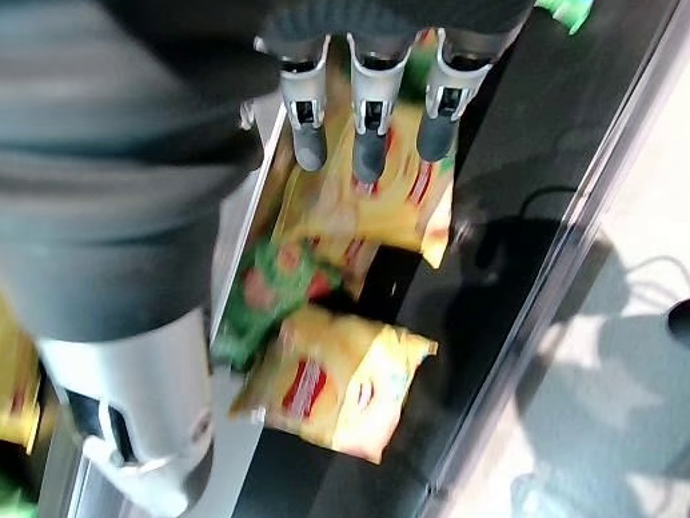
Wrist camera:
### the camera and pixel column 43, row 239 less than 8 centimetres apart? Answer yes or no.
yes

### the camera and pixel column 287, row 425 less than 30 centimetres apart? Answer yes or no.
no

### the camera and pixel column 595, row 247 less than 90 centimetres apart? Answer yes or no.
yes

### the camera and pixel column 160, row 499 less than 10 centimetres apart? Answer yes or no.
yes

